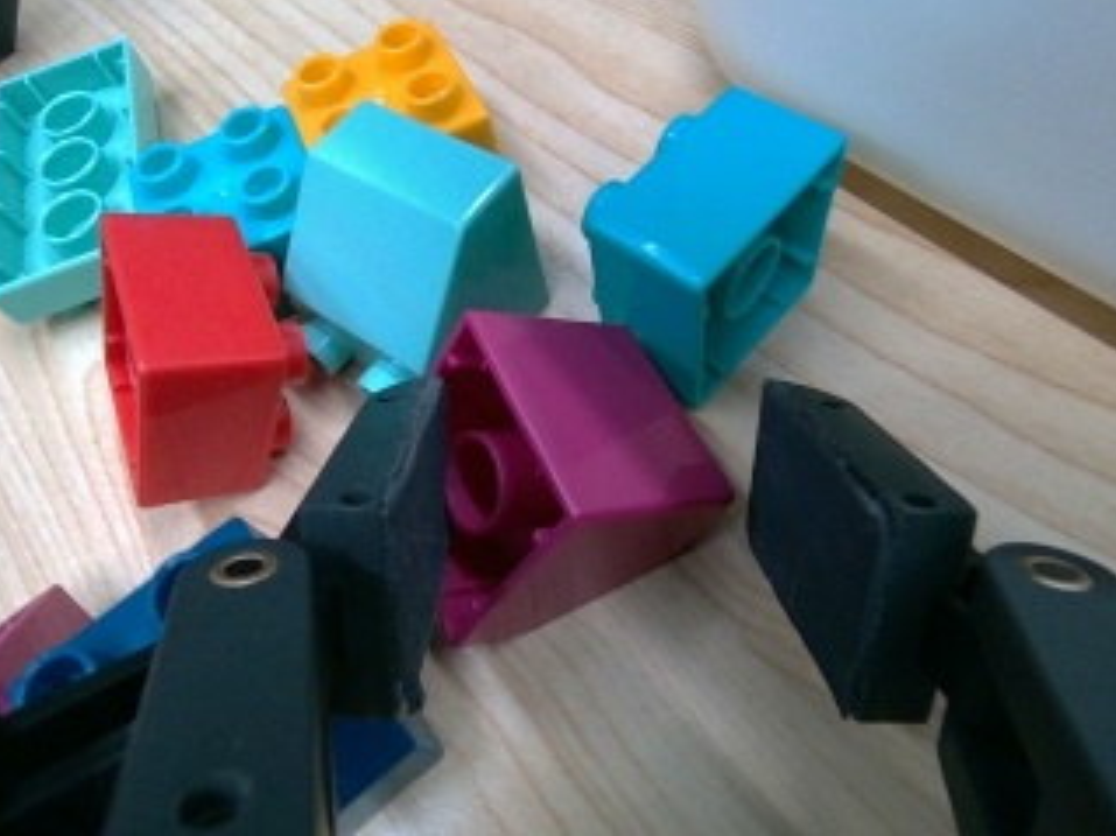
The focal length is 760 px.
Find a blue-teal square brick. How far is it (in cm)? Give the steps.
Location: (718, 236)
Opposite edges: (622, 324), (820, 126)
Size in the image = sqrt((820 - 622)^2 + (324 - 126)^2) = 280 px
Physical size ≈ 3.8 cm
Depth = focal length * physical size / size in the image = 760 * 3.8 / 280 = 10.3 cm
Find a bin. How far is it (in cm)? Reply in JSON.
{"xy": [1026, 138], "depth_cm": 9.6}
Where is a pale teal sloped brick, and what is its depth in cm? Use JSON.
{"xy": [404, 236], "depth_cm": 10.7}
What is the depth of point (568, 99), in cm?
15.6
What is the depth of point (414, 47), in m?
0.14
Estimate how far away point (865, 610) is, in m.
0.07
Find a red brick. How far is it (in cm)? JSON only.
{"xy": [187, 355], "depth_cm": 9.7}
